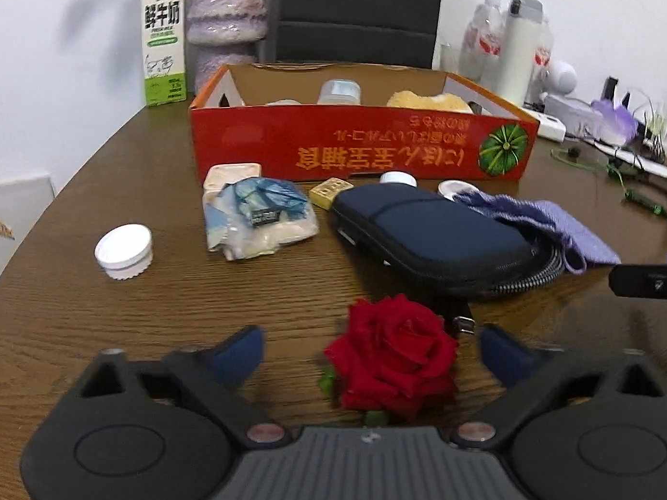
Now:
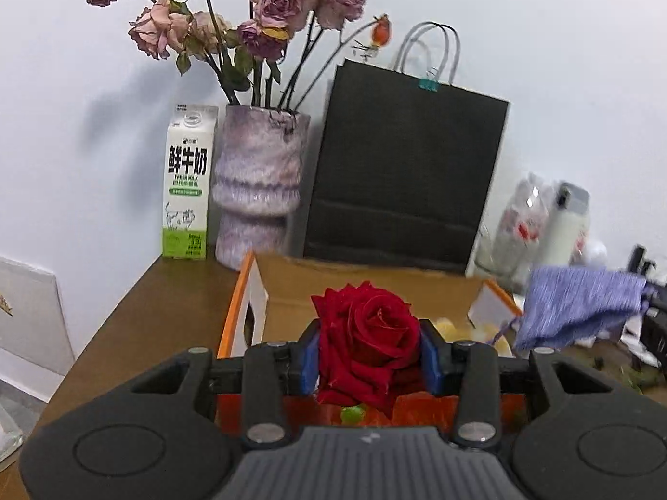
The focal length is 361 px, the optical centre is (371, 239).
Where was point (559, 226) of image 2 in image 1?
[515, 32]
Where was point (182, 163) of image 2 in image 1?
[157, 17]
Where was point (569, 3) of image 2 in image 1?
out of view
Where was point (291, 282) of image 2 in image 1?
[264, 87]
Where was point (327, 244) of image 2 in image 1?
[296, 60]
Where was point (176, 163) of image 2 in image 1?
[152, 19]
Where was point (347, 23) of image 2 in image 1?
out of view
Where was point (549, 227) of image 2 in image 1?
[507, 36]
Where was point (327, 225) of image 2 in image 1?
[294, 43]
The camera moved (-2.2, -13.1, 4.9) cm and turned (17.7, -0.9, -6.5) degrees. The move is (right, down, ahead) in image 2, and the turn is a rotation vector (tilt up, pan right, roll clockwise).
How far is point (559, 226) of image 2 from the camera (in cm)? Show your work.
In image 1: (515, 32)
Lens distortion: too large to triangulate
Estimated depth ≈ 52.7 cm
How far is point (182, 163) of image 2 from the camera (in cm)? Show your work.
In image 1: (157, 17)
Lens distortion: too large to triangulate
Estimated depth ≈ 45.6 cm
